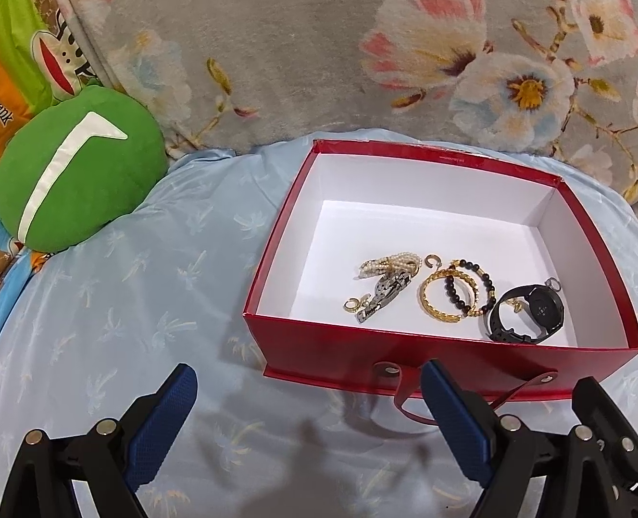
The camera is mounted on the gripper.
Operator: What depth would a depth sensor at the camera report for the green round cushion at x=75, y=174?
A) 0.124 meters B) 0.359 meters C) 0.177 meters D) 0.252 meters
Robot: B)
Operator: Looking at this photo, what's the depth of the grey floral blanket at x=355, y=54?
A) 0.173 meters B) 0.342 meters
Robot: B)
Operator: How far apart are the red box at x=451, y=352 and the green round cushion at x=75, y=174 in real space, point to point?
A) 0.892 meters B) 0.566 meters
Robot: B)
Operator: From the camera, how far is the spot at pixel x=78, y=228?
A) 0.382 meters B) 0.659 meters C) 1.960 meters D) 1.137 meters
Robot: A)
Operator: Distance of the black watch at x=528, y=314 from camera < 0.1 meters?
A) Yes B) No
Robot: B)
